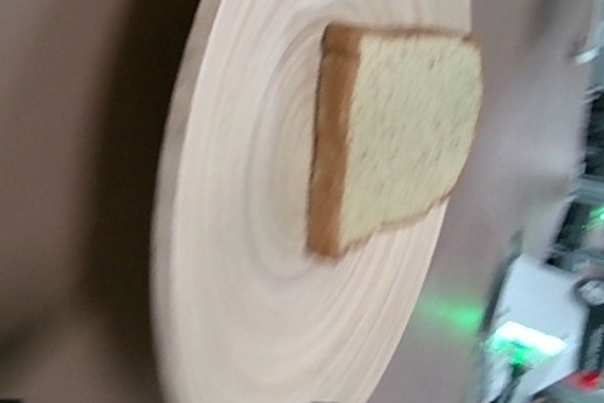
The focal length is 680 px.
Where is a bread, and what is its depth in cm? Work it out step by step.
Pixel: (398, 107)
Endpoints: (388, 225), (404, 30)
Apparent size = √((404 − 388)² + (225 − 30)²) = 196 px
Physical size ≈ 9.7 cm
Depth = focal length × physical size / apparent size = 680 × 9.7 / 196 = 33.7 cm
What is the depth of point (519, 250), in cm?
101.2
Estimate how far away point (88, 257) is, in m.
0.210
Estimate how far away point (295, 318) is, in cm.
32.6
